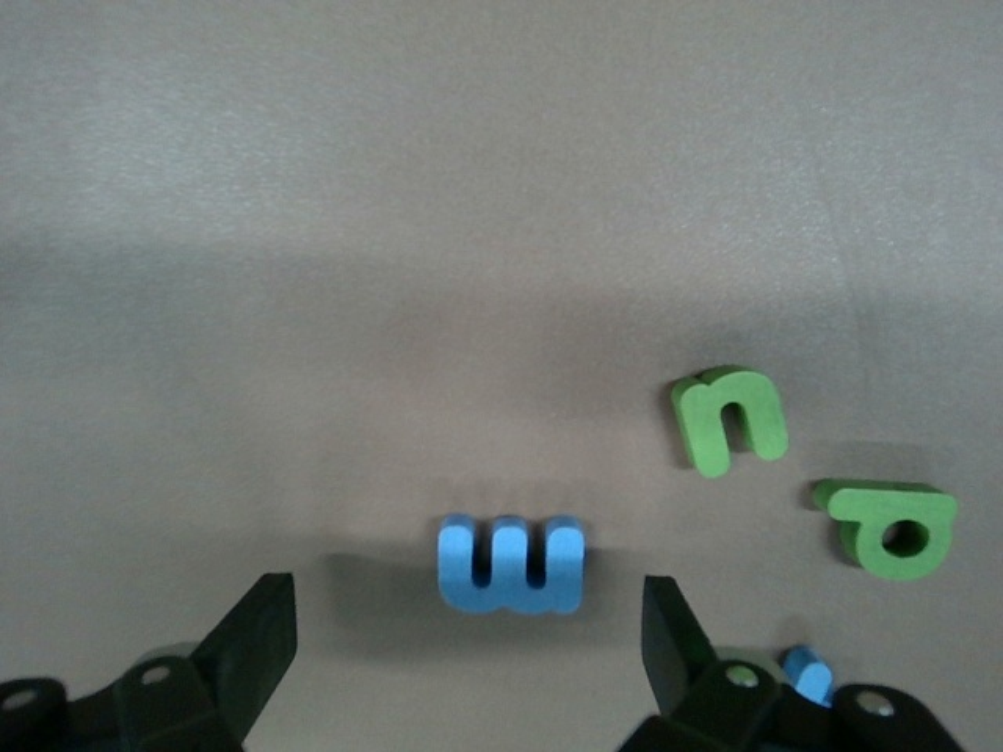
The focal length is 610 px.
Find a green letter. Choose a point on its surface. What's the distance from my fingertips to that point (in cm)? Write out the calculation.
Where the fingertips would meet: at (468, 612), depth ≈ 16.4 cm
Green letter: at (706, 395), depth ≈ 14.2 cm
Ahead = object depth - fingertip depth = 14.2 - 16.4 = -2.2 cm
Right of the fingertips ≈ 5.7 cm
Down from the fingertips ≈ -5.9 cm
Straight-line distance = √(ahead² + right² + down²) = √((-2.2)² + 5.7² + (-5.9)²) = 8.5 cm
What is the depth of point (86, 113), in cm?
13.6
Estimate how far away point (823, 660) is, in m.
0.17
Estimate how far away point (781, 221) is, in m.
0.14
